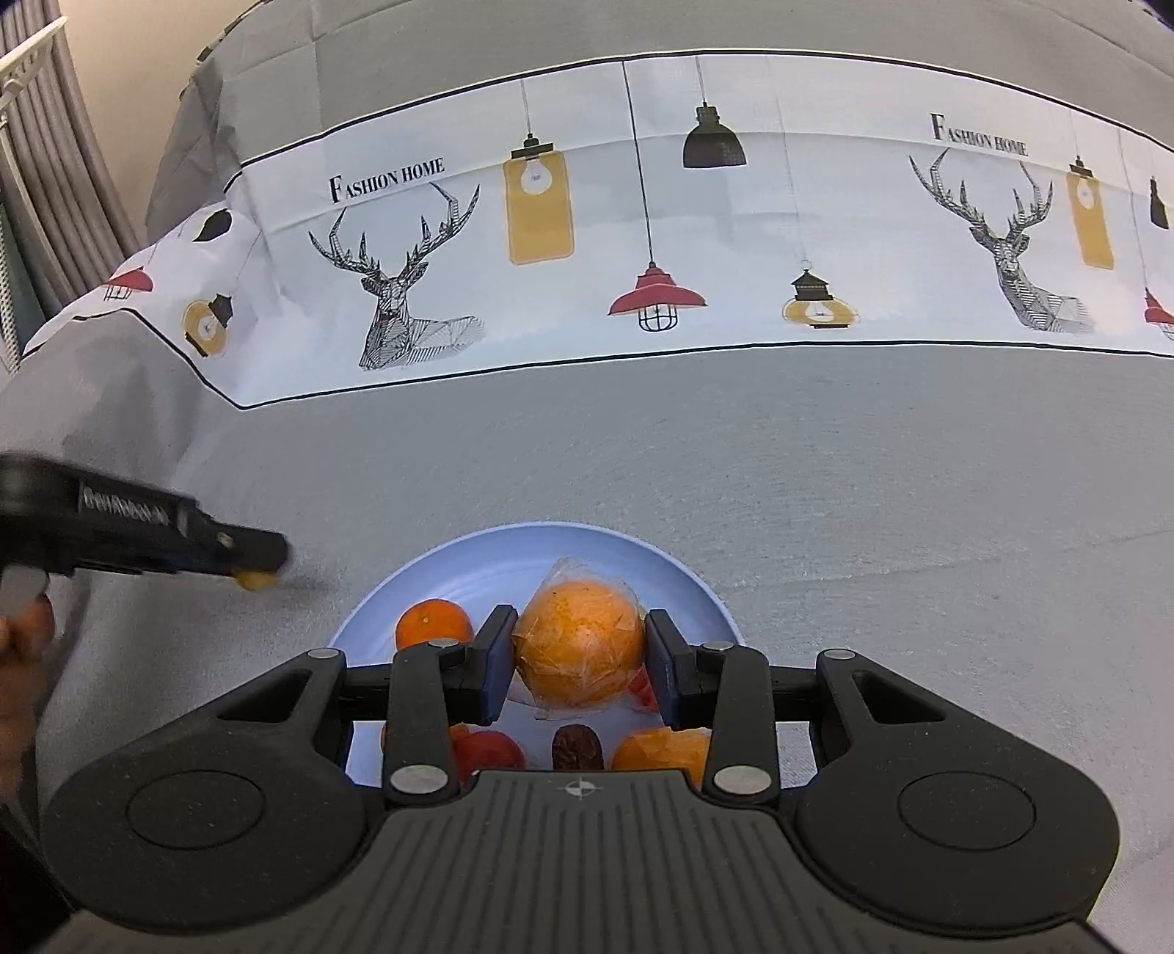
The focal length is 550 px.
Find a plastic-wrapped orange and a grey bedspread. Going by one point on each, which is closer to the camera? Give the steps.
Plastic-wrapped orange: pixel (580, 641), depth ≈ 12.7 cm
Grey bedspread: pixel (881, 478), depth ≈ 29.1 cm
Compare the depths: 12.7 < 29.1
Closer to the camera: plastic-wrapped orange
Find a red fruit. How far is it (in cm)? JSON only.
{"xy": [489, 749], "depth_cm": 19.3}
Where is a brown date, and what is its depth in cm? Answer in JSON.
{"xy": [578, 747], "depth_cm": 20.3}
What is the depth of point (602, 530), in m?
0.27
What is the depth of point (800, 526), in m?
0.28
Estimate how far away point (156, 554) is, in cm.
14.6
